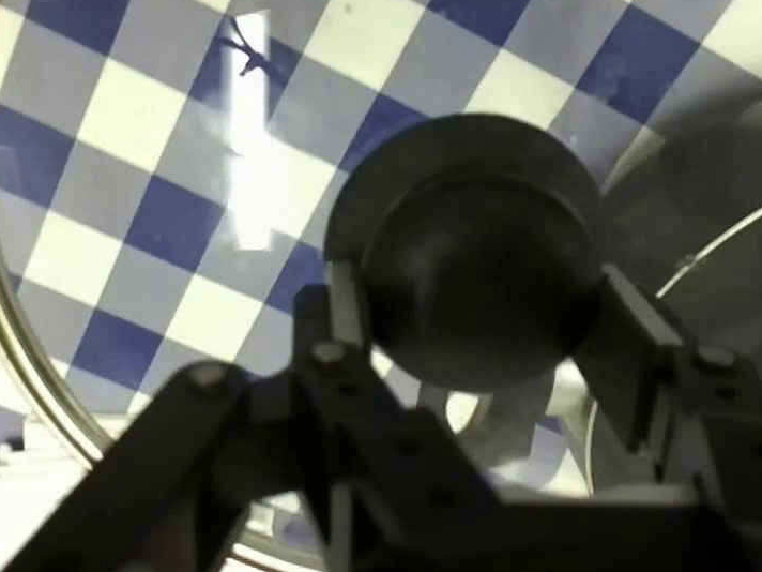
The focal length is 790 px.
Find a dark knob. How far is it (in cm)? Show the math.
Location: (477, 267)
Edges: (411, 127), (541, 372)
Span in pixels = √((541 − 411)² + (372 − 127)²) = 277 px
Actual span ≈ 5.6 cm
Depth = focal length × actual span / span in pixels = 790 × 5.6 / 277 = 16.0 cm
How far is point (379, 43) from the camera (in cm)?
36.3
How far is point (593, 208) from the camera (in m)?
0.160
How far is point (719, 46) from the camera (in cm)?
36.0
